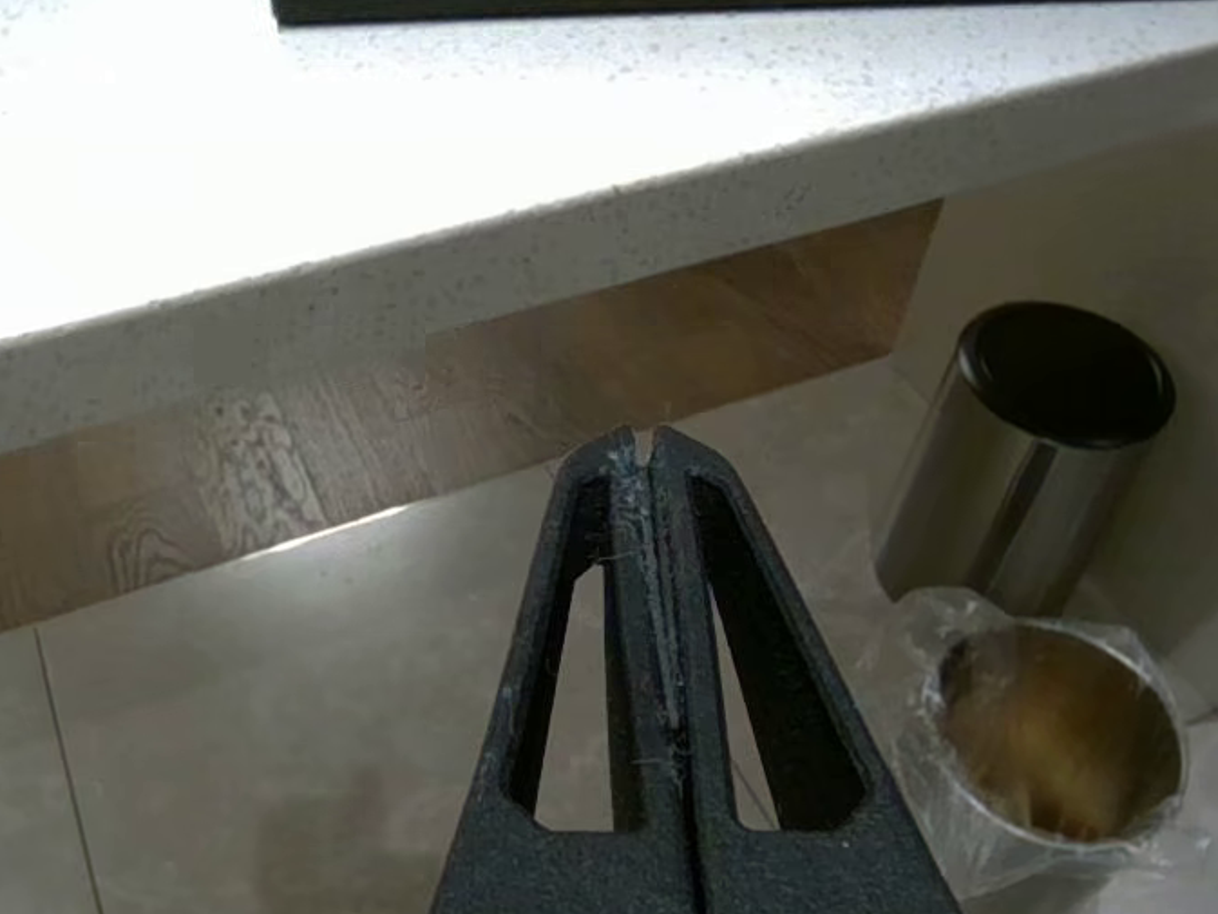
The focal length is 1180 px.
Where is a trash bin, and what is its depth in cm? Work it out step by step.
Location: (1052, 411)
Opposite edges: (928, 425), (1114, 505)
Size in the image = √((1114 − 928)² + (505 − 425)²) = 202 px
True size ≈ 18.9 cm
Depth = focal length × true size / size in the image = 1180 × 18.9 / 202 = 110.4 cm
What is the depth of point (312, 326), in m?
0.321
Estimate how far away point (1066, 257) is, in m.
1.255
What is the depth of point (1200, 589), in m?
1.210
